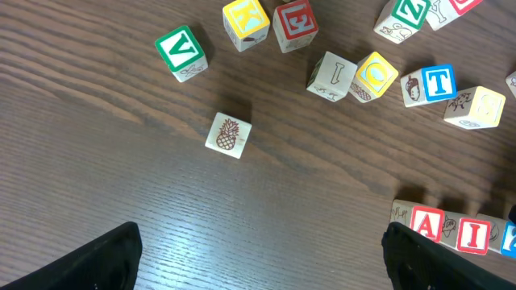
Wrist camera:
Q: Suppose a grasp at the current spot misses the block seen at column 178, row 47. Seen from the camera, which side of the block seen at column 178, row 47 did the empty grasp land on, left or right?
(1) left (2) right
A: 2
Q: Taking the top-left corner as the origin, which would have the maximum y pixel coordinate, the pineapple cube seen at column 230, row 130 or the block seen at column 178, row 47?
(1) the pineapple cube (2) the block
A: 1
Q: Which side, right or left, should the arm veer to deliberately nudge the block seen at column 178, row 47?
(1) left (2) right
A: 1
